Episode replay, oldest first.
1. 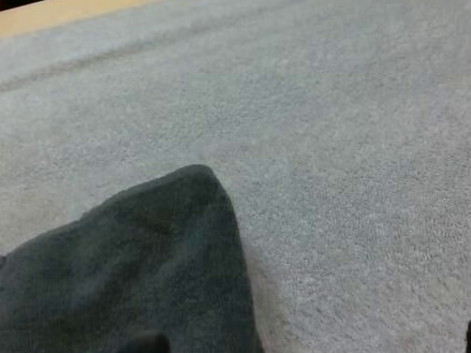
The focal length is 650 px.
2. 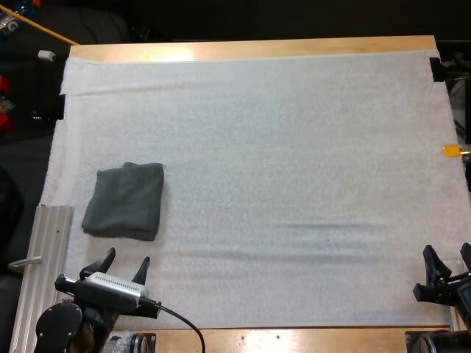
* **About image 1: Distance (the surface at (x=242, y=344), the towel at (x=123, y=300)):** 61 mm
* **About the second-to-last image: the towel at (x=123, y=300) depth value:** 306 mm
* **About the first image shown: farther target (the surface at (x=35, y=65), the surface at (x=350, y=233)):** the surface at (x=35, y=65)
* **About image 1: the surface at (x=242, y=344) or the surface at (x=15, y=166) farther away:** the surface at (x=15, y=166)
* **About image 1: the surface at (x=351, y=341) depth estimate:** 317 mm
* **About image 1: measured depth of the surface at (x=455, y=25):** 497 mm
